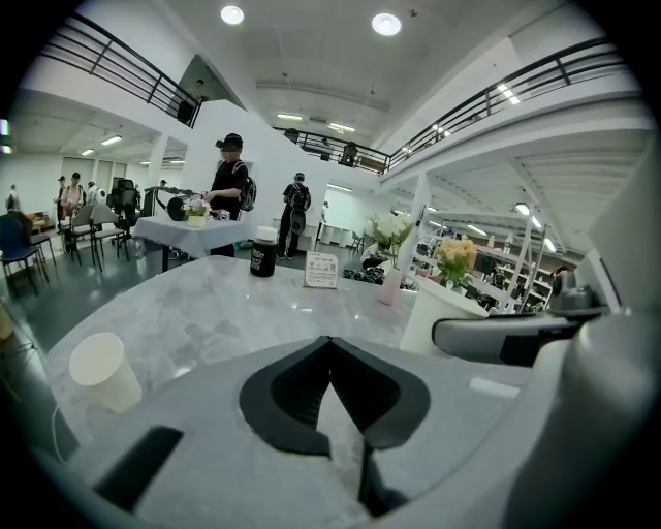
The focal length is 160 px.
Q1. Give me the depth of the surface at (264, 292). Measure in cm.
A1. 40.8

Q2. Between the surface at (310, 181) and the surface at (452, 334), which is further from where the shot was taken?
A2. surface at (310, 181)

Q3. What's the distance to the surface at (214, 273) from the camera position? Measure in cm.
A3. 42.5

